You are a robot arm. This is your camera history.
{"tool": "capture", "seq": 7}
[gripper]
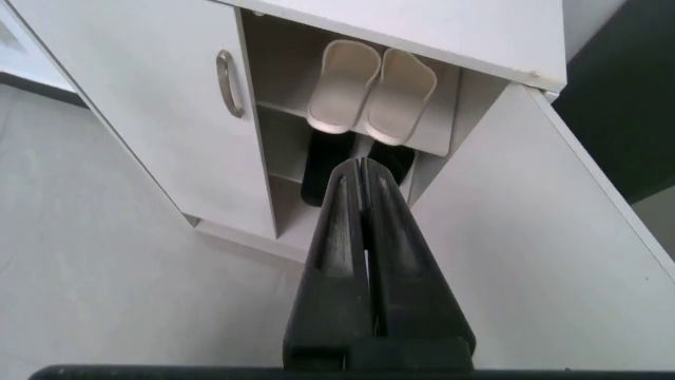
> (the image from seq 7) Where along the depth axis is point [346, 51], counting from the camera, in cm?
The camera is 51.2 cm from point [346, 51].
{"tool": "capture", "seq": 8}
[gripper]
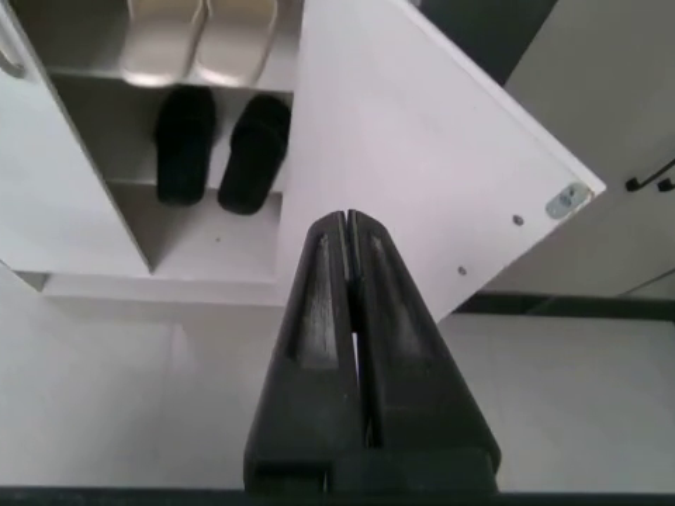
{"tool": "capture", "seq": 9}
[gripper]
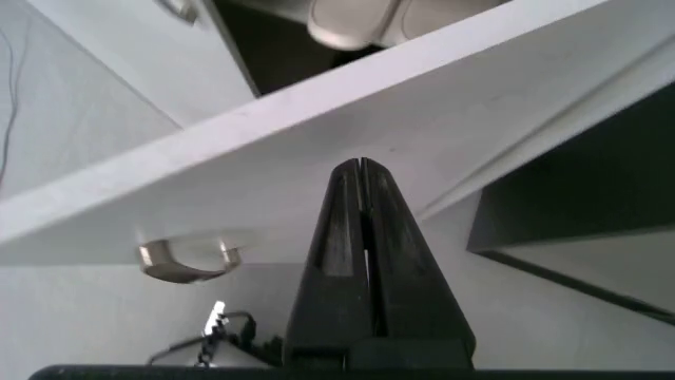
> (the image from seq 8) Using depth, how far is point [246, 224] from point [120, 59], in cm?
Approximately 47.5 cm.
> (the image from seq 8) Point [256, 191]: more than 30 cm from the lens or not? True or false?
true
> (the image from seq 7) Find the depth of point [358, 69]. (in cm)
Somewhere near 53.0 cm.
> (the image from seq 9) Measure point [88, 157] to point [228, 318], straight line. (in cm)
It's about 56.4 cm.
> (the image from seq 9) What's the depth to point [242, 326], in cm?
The depth is 91.0 cm.
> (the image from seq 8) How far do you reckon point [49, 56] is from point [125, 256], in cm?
Somewhere around 38.7 cm.
